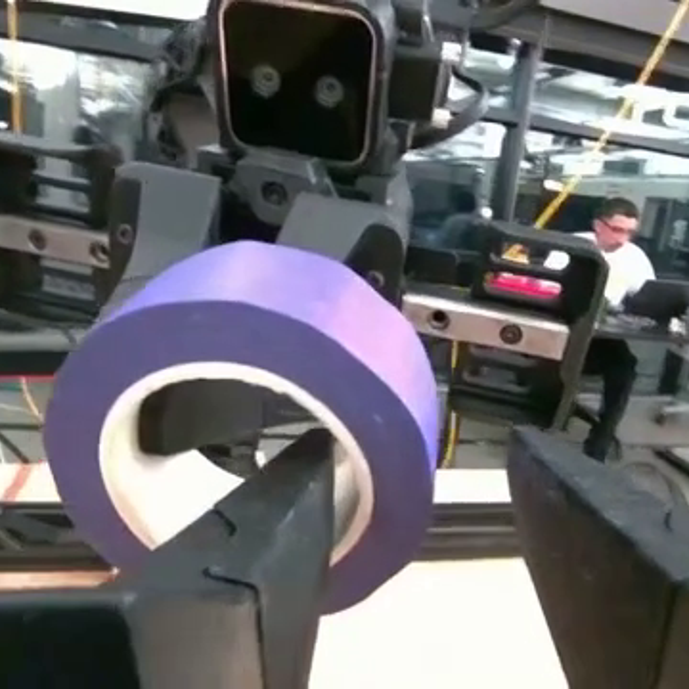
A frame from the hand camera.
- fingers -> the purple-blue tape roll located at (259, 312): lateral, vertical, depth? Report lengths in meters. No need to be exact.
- The move that takes the tool tip to the purple-blue tape roll located at (259, 312), in its own frame, is 0.03m left, 0.03m up and 0.02m back.
